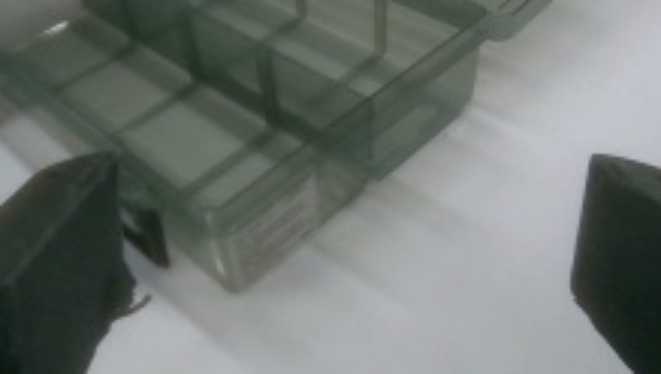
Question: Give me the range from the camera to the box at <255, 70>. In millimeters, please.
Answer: 245 millimeters.

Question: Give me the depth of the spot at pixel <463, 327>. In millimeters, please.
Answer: It's 199 millimeters away.

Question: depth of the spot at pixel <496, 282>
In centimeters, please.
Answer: 21 centimeters from the camera.

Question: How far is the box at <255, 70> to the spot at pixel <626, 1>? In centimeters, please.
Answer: It's about 19 centimeters.

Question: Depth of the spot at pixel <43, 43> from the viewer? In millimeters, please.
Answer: Roughly 311 millimeters.

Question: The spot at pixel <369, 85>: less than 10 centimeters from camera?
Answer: No

